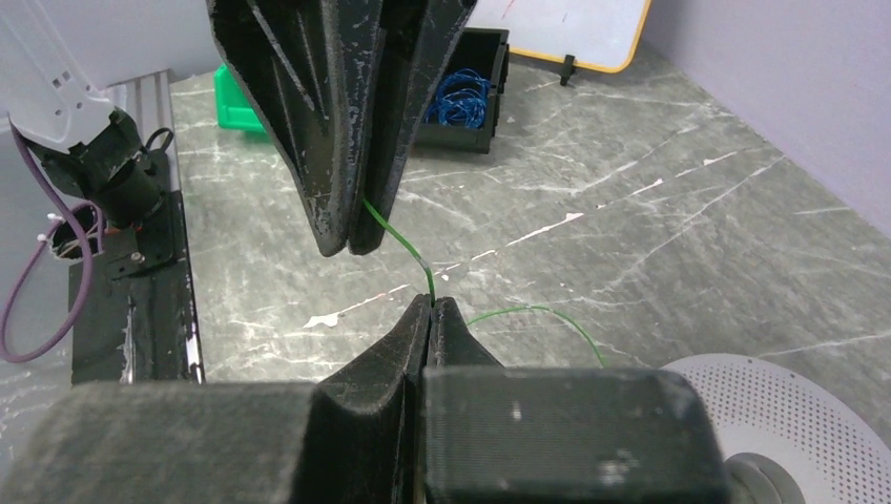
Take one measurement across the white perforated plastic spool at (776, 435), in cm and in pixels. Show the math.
True span ~ 8.3 cm
Opposite edges: (743, 465), (826, 391)
Apparent span = sqrt((826 - 743)**2 + (465 - 391)**2) = 111 px
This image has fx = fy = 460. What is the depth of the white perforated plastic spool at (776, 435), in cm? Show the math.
Distance from the camera = focal length * true span / apparent span = 460 * 8.3 / 111 = 34.4 cm
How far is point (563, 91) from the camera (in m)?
0.647
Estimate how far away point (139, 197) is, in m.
0.518
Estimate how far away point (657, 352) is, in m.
0.429
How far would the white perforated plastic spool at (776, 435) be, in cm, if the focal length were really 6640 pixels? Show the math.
Distance from the camera = focal length * true span / apparent span = 6640 * 8.3 / 111 = 496.5 cm
